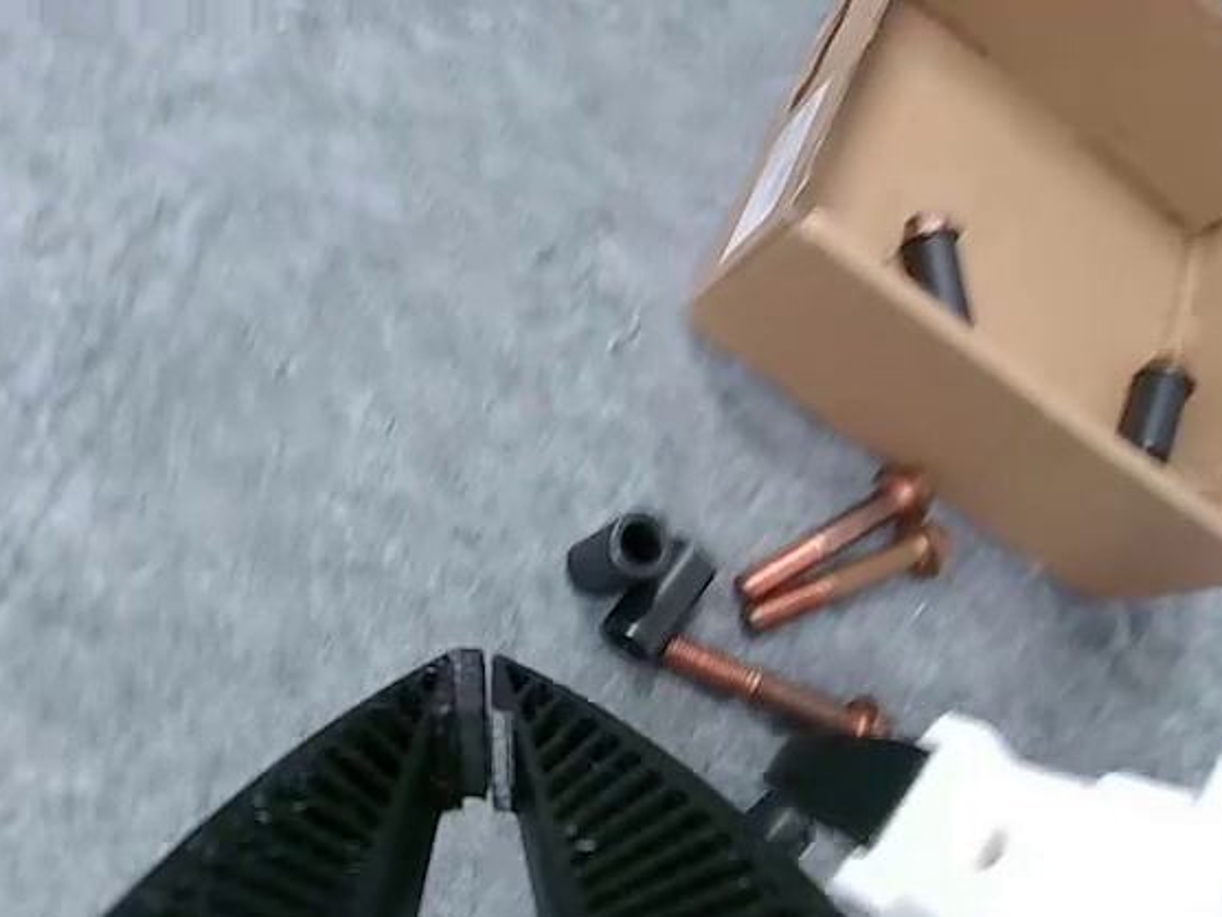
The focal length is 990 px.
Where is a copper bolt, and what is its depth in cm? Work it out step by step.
Position in the image: (920, 553)
Edge pixels: (754, 631), (947, 541)
Size in pixels = √((947 − 754)² + (631 − 541)²) = 213 px
Physical size ≈ 6.5 cm
Depth = focal length × physical size / size in pixels = 990 × 6.5 / 213 = 30.2 cm
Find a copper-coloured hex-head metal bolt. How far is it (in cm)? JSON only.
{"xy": [900, 494], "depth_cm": 29.4}
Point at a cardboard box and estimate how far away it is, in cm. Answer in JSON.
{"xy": [1082, 130], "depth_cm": 36.8}
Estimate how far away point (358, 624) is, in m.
0.25
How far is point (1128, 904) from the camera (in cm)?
15.3
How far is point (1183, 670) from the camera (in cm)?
32.9
